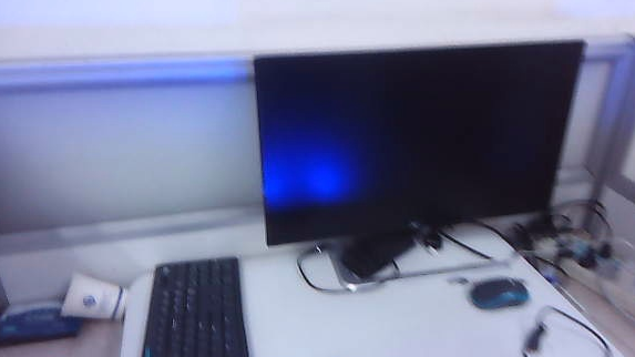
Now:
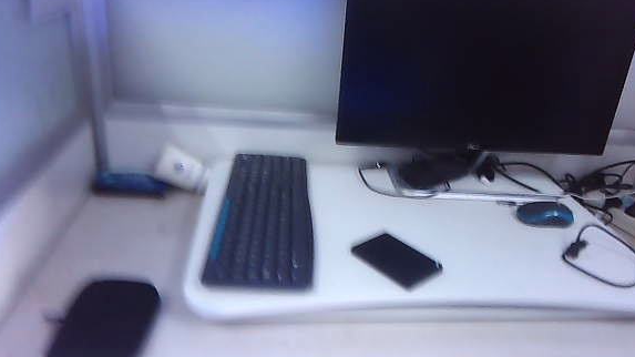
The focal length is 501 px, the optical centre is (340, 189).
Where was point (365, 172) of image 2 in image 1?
[304, 262]
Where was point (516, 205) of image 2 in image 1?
[469, 283]
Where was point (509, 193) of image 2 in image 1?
[459, 267]
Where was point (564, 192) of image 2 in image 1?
[515, 251]
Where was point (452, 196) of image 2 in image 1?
[401, 284]
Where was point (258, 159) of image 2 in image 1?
[182, 270]
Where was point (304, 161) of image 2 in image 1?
[235, 261]
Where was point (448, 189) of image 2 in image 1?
[396, 273]
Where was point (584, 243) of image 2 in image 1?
[544, 328]
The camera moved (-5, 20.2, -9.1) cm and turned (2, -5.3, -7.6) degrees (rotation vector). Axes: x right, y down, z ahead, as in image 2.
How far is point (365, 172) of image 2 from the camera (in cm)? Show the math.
In image 1: (304, 262)
Lens distortion: small
Corrected for the turn = (304, 262) rotated by (-2, 5.3, 7.6) degrees = (340, 277)
Disparity in y = 277 − 172 = 105 px
Pixels from centre = 277 − 189 = 88 px
Depth = (focal length × move down − pixels from centre × move ahead) ÷ disparity = (501 × 20.2 − 88 × (-9.1)) ÷ 105 = (10120.2 − (-800.8)) ÷ 105 = 10921 ÷ 105 = 104.0 cm
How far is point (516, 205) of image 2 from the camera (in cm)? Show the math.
In image 1: (469, 283)
Lens distortion: small
Corrected for the turn = (469, 283) rotated by (-2, 5.3, 7.6) degrees = (505, 324)
Disparity in y = 324 − 205 = 119 px
Pixels from centre = 324 − 189 = 135 px
Depth = (focal length × move down − pixels from centre × move ahead) ÷ disparity = (501 × 20.2 − 135 × (-9.1)) ÷ 119 = (10120.2 − (-1228.5)) ÷ 119 = 11348.7 ÷ 119 = 95.4 cm
